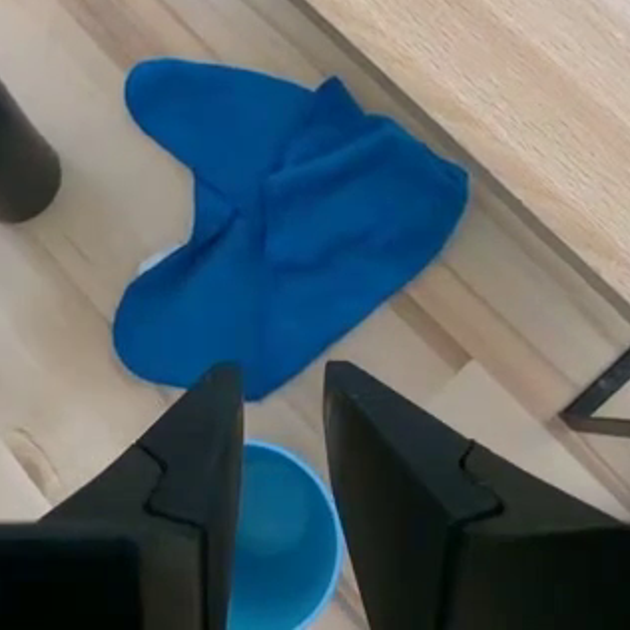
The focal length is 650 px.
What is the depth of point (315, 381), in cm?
36.4
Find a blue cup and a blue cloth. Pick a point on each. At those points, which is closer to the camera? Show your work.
Blue cup: pixel (286, 569), depth ≈ 32.6 cm
Blue cloth: pixel (329, 200), depth ≈ 36.2 cm
Depths: 32.6 < 36.2
Closer to the camera: blue cup
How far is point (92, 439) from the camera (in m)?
0.37
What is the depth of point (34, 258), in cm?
39.8
